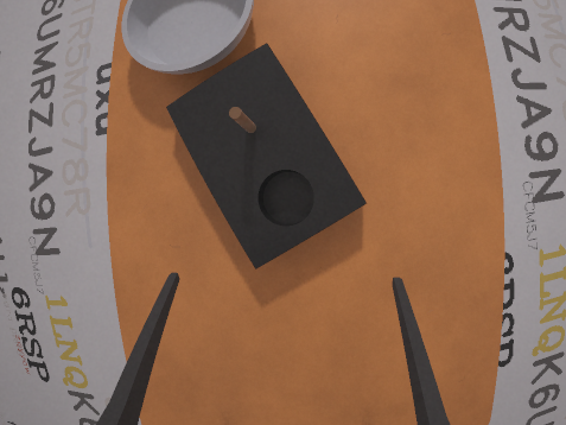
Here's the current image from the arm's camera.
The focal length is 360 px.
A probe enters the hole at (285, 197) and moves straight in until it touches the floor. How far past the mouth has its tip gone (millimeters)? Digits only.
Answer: 17
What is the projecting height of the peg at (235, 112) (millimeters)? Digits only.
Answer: 37
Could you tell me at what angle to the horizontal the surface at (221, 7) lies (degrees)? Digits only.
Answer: 0
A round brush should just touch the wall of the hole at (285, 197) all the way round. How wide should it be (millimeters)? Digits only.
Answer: 31
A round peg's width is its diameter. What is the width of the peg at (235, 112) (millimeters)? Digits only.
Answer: 6
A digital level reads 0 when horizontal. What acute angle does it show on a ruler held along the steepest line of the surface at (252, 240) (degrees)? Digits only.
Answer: 0
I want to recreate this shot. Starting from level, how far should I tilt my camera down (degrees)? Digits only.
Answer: 83
